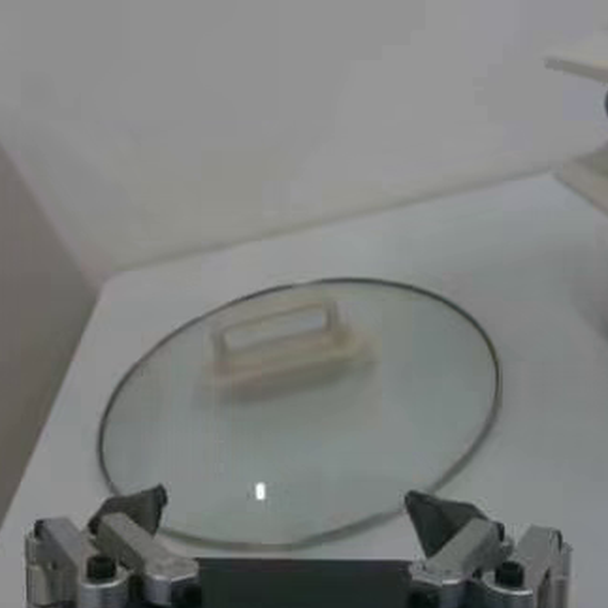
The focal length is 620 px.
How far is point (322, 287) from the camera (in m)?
0.546
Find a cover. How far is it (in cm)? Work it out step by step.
Pixel: (300, 407)
Edge pixels: (103, 477), (491, 348)
Size in pixels = sqrt((491 - 103)**2 + (477 - 348)**2) = 409 px
Physical size ~ 27.9 cm
Distance = focal length * physical size / size in pixels = 620 * 27.9 / 409 = 42.3 cm
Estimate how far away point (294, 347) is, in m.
0.417
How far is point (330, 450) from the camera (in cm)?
38.7
